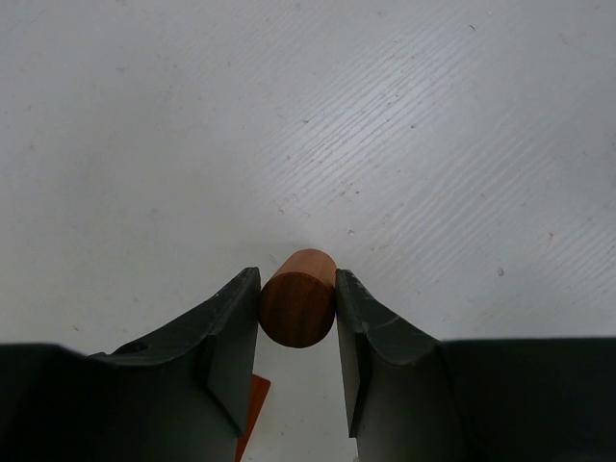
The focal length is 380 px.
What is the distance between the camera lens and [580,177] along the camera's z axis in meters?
0.193

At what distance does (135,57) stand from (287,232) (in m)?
0.127

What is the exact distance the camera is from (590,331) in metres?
0.195

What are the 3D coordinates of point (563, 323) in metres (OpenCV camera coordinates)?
(0.133, 0.046, 0.196)

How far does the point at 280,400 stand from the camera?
0.675ft

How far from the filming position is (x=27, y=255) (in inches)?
8.30

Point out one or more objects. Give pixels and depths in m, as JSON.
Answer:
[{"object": "short orange-brown wooden cylinder", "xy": [297, 303], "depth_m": 0.134}]

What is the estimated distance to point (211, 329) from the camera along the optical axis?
0.087 metres

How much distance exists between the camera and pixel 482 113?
19.5 cm

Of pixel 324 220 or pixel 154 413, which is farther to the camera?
pixel 324 220

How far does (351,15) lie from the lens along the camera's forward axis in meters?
0.197

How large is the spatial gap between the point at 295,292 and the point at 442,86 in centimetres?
13.8

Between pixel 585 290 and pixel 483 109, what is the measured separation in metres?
0.109

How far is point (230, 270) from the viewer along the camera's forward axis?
20.5 centimetres

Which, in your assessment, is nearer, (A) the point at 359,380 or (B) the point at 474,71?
(A) the point at 359,380

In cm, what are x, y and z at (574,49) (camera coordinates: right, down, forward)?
(13.5, -9.6, 19.1)

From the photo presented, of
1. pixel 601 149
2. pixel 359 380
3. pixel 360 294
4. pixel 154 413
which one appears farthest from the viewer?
pixel 601 149

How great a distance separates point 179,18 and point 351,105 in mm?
105
